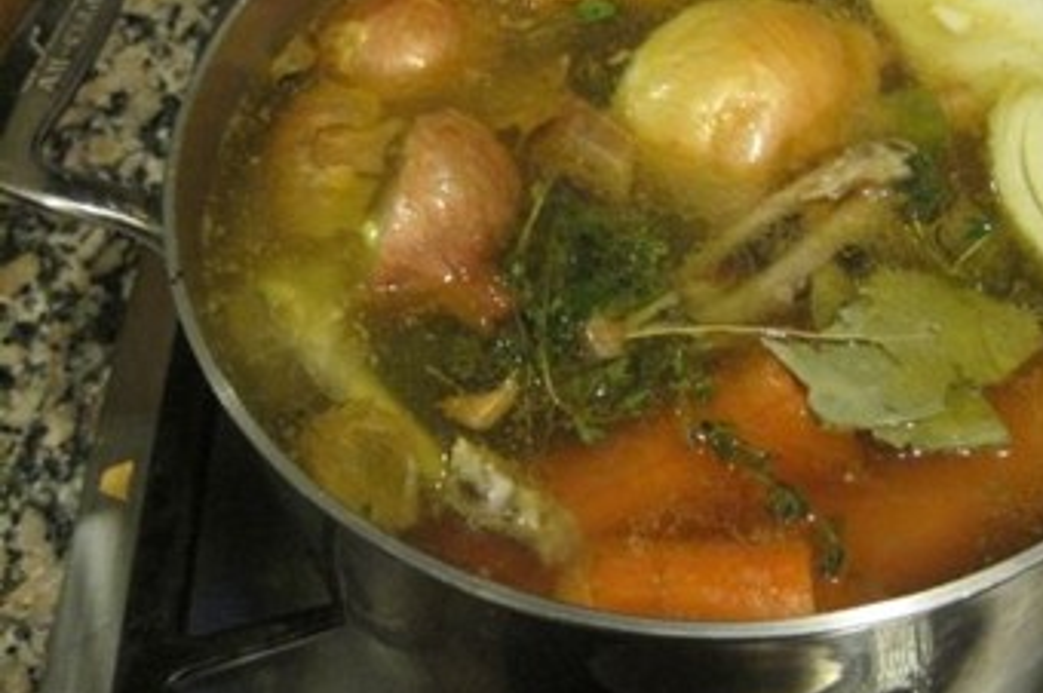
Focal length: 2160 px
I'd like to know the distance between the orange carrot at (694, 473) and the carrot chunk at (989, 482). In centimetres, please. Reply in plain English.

The segment joining the orange carrot at (694, 473) and the carrot chunk at (989, 482) has a length of 7.4 centimetres.

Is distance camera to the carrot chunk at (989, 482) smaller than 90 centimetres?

yes

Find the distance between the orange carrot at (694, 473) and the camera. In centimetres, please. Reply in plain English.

The orange carrot at (694, 473) appears at a camera distance of 54.2 centimetres.

